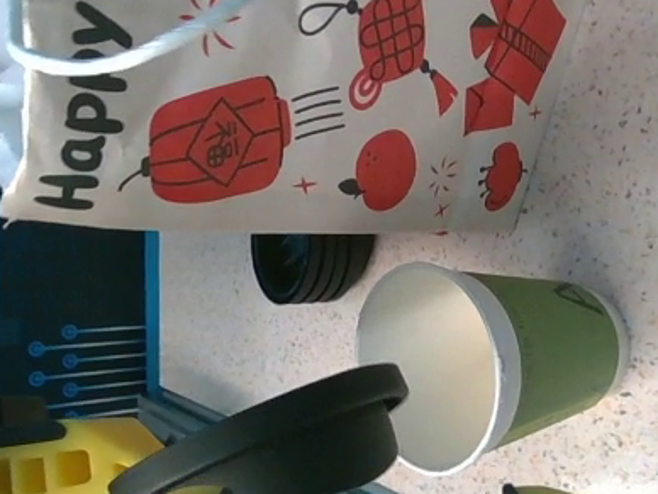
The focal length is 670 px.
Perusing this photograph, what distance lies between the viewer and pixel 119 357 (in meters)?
0.88

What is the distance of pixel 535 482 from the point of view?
367mm

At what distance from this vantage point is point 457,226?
34.4 centimetres

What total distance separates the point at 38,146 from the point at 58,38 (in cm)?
3.3

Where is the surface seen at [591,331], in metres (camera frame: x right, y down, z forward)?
(0.116, 0.038, 0.289)

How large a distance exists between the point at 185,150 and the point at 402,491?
0.31 meters

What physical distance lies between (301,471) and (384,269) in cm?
31.3

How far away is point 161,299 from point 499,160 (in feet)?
1.88

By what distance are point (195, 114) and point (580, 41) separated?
8.28 inches

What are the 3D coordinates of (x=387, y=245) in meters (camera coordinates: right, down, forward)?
(0.041, -0.001, 0.463)

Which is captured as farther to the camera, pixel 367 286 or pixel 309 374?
pixel 309 374

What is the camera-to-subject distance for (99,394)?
86.0 cm

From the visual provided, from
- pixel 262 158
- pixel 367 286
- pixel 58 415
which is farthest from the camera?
pixel 58 415

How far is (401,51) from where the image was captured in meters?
0.28

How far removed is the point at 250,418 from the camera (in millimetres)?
158

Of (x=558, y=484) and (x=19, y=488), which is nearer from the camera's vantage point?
(x=19, y=488)

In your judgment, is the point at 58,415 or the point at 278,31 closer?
the point at 278,31

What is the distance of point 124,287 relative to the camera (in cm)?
88.0

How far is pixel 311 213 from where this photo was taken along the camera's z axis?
0.28m

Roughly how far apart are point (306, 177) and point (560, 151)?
0.15 m

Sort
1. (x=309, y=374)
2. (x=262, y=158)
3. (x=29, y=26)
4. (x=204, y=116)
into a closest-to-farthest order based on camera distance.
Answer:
(x=29, y=26)
(x=204, y=116)
(x=262, y=158)
(x=309, y=374)

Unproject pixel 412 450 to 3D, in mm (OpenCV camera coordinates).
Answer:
(37, 89, 287)

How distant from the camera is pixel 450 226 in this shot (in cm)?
34.2
